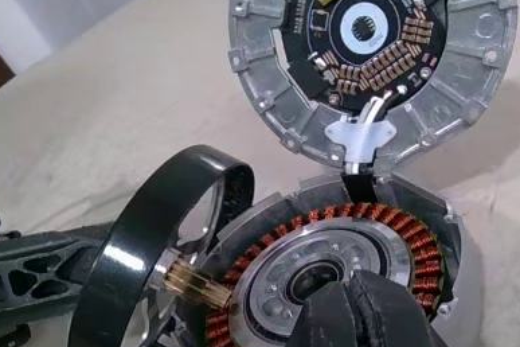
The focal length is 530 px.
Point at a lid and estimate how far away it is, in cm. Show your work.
Position in the image: (371, 36)
Edges: (230, 50), (511, 50)
Size in pixels = 511 - 230 = 281 px
Actual size ≈ 8.6 cm
Distance = focal length * actual size / size in pixels = 530 * 8.6 / 281 = 16.2 cm
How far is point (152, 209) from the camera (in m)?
0.14
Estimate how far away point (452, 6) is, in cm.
14.9
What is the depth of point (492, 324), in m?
0.15
